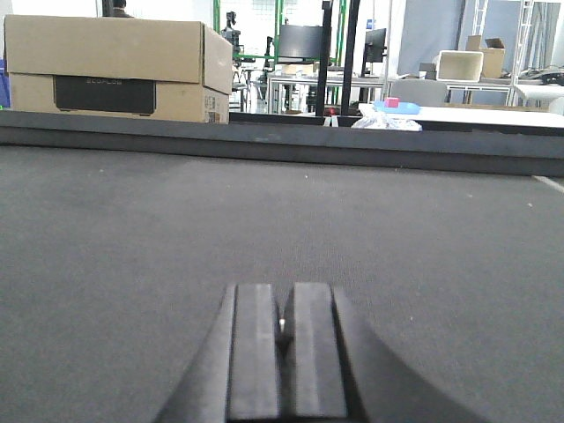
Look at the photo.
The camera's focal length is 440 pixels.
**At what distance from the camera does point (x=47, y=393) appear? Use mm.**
approx. 308 millimeters

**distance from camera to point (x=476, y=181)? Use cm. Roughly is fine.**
approx. 85 centimeters

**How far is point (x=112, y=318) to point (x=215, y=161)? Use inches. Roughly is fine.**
approx. 22 inches

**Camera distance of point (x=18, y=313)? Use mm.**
approx. 397 millimeters

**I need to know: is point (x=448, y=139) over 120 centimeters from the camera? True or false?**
false

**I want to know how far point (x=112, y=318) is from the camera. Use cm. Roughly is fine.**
approx. 40 centimeters

